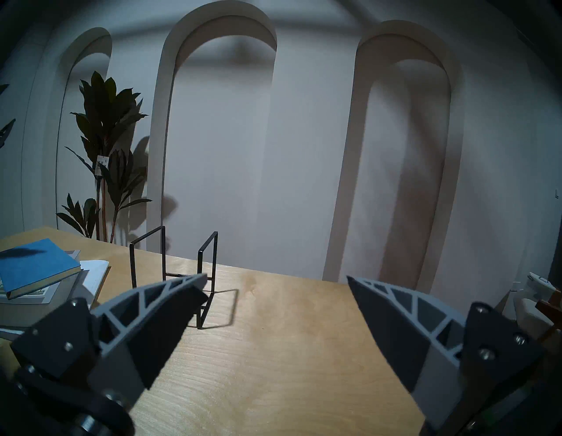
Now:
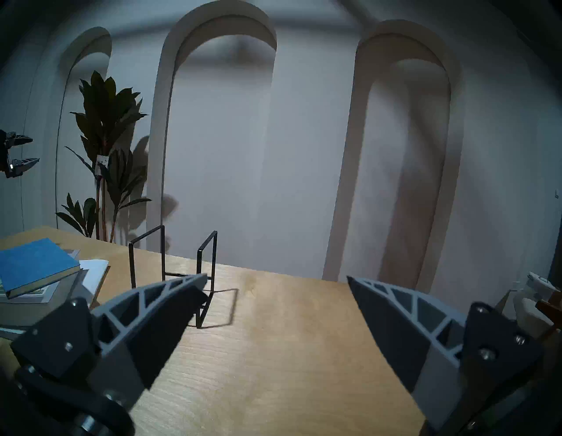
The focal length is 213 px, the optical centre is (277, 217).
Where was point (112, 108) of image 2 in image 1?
[112, 109]
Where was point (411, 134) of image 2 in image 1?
[411, 135]
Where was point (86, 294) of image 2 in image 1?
[86, 295]
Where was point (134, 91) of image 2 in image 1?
[134, 91]
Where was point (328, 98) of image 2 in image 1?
[328, 99]
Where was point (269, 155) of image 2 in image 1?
[269, 156]
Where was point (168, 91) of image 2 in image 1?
[169, 92]
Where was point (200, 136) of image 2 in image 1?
[200, 137]
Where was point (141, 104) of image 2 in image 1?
[142, 104]
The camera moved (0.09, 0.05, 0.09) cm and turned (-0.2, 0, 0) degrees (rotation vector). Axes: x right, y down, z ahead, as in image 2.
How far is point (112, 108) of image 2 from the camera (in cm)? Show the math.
Match in image 1: (112, 109)
Lens distortion: too large to triangulate
Depth ≈ 110.3 cm
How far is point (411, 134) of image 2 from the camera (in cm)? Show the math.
Match in image 1: (411, 135)
Lens distortion: too large to triangulate
Depth ≈ 141.2 cm
